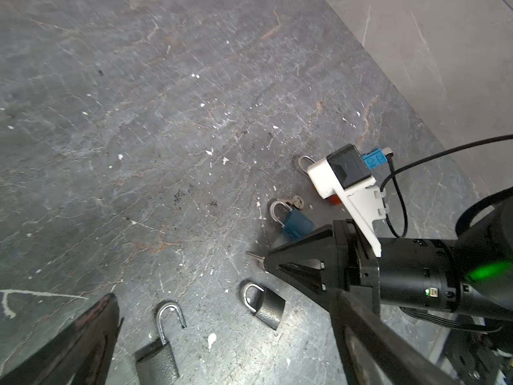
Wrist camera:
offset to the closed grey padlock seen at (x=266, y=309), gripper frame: 5 centimeters to the right; 13 centimeters down; 9 centimeters forward.
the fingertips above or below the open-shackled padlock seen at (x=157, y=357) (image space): Above.
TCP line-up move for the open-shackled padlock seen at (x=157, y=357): 6 centimeters to the left; 13 centimeters down.
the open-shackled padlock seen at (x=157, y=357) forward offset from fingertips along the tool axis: 5 centimeters.
